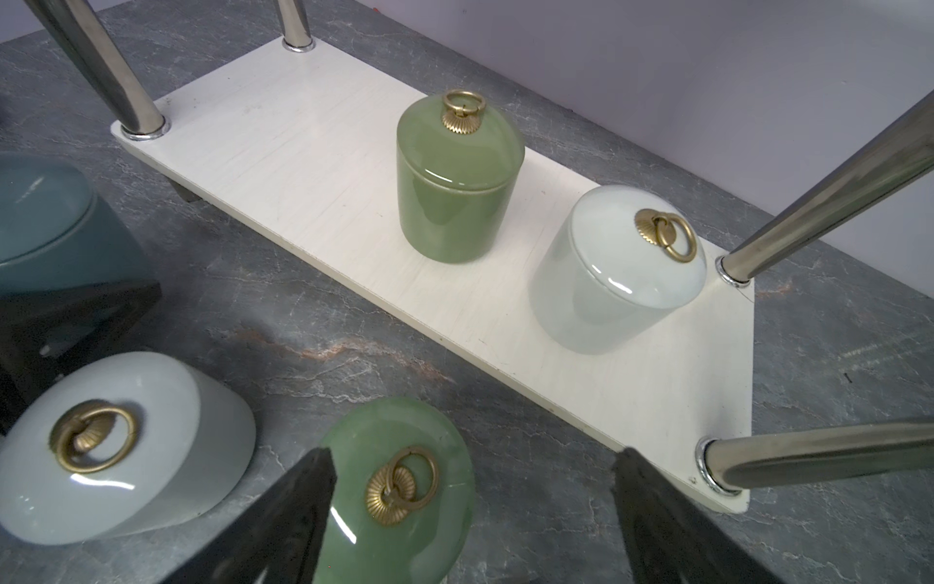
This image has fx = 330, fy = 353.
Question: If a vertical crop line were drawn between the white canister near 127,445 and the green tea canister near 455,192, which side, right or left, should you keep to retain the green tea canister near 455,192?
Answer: Right

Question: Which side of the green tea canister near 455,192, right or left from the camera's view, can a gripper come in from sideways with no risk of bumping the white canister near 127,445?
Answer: Right

